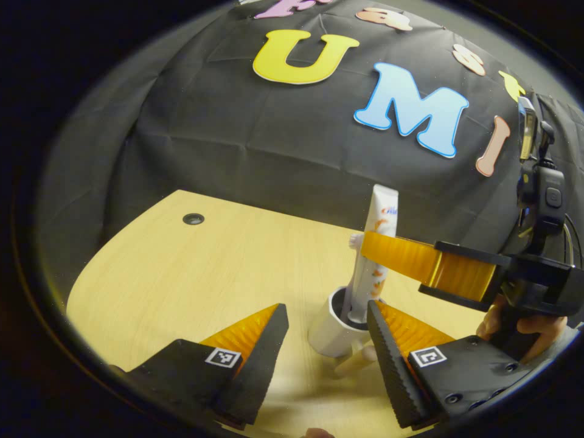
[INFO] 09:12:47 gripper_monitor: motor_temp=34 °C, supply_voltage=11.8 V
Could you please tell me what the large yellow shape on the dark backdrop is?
It is a cut-out of the letter U.
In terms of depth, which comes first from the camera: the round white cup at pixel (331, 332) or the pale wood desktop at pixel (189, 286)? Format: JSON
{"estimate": "round white cup"}
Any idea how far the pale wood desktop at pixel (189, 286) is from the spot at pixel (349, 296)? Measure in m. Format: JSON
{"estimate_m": 0.253}
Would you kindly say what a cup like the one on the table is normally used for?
It is normally used for holding drinks or small items.
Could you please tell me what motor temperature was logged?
The logged motor temperature was 34 °C.
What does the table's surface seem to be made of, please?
Light wood or wood-effect laminate.
